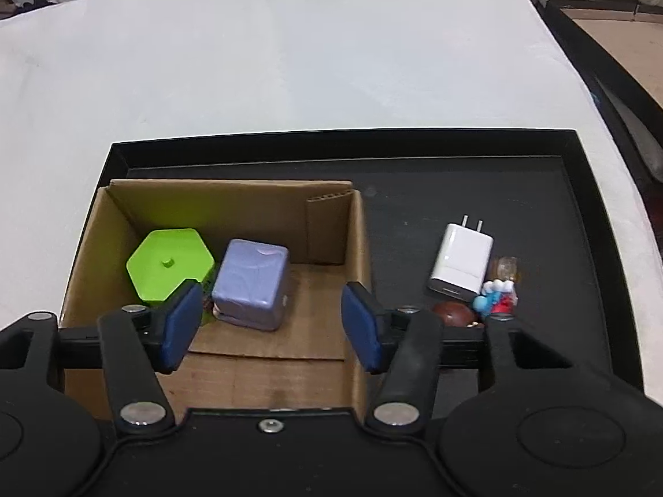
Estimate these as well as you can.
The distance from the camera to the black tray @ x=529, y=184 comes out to 297 millimeters.
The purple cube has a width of 38 millimeters.
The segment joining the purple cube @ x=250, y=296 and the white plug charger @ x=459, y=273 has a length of 131 millimeters.
